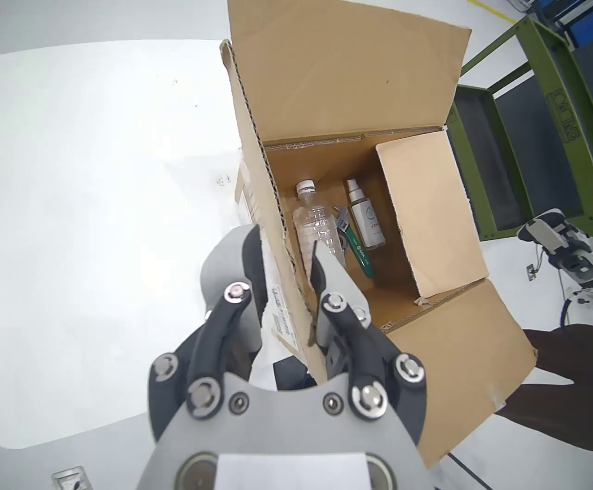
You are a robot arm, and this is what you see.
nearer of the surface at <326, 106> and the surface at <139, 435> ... surface at <326, 106>
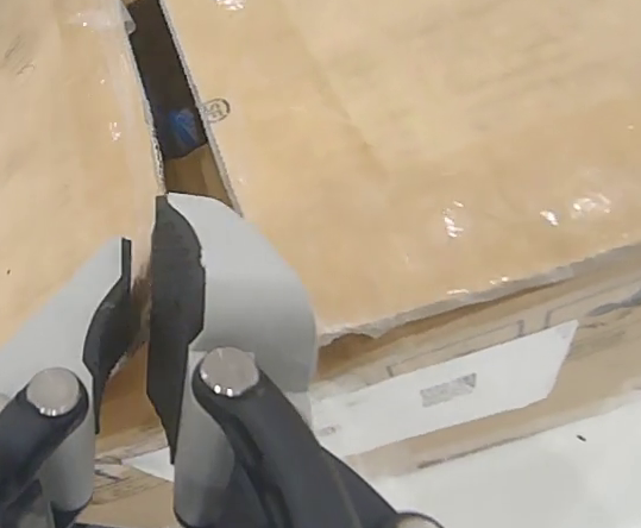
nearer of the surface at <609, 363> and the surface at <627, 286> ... surface at <627, 286>
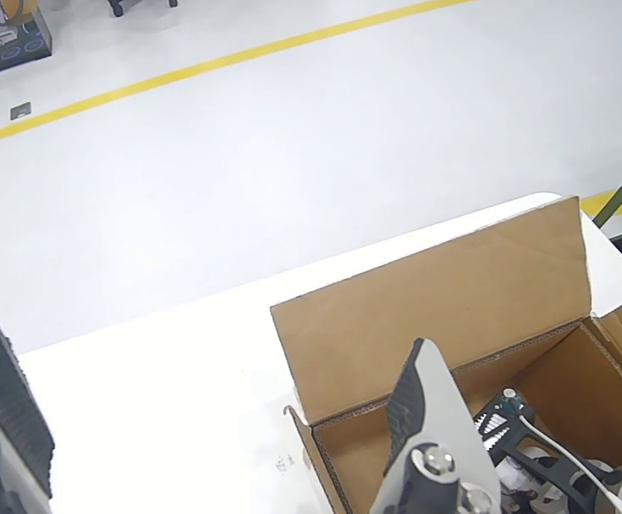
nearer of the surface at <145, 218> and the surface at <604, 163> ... surface at <145, 218>
